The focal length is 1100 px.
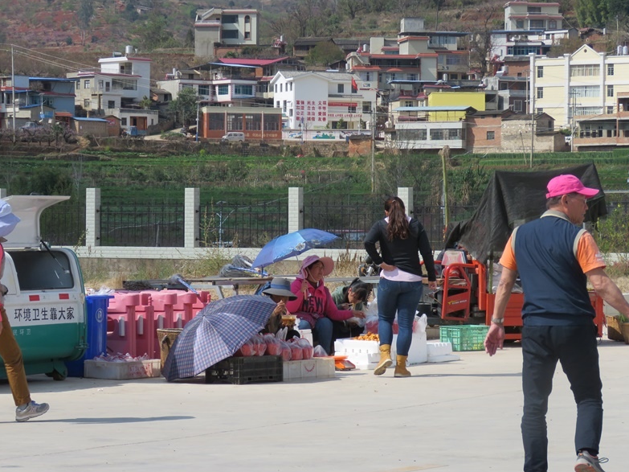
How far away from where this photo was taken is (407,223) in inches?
425

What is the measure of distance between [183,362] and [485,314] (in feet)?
18.4

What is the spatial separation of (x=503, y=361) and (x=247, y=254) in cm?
1193

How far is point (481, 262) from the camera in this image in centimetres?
1438

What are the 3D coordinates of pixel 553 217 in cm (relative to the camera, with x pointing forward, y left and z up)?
(586, -128, 10)

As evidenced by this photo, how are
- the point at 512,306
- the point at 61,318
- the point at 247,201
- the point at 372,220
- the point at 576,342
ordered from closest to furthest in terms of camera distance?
the point at 576,342, the point at 61,318, the point at 512,306, the point at 372,220, the point at 247,201

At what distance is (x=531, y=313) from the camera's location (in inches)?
227

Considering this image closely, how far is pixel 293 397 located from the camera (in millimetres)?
9500

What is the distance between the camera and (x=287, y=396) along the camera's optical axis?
9546mm

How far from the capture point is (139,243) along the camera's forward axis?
2789 centimetres

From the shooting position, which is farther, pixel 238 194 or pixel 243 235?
pixel 238 194

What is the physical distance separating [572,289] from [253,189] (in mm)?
50359

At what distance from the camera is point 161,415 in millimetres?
8476

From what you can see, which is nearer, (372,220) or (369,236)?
(369,236)

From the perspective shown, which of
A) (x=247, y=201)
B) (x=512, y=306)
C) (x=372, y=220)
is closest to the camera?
(x=512, y=306)

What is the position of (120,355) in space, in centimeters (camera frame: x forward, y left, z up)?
(1121, 199, -122)

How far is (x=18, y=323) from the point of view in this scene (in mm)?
9907

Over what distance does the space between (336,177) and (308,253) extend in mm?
43729

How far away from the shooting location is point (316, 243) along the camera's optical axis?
50.0 feet

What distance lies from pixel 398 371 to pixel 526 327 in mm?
5149

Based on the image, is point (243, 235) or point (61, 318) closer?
point (61, 318)

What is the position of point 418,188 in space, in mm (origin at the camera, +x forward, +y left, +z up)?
(48093, -4544, 2078)

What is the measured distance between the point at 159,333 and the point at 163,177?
54649mm
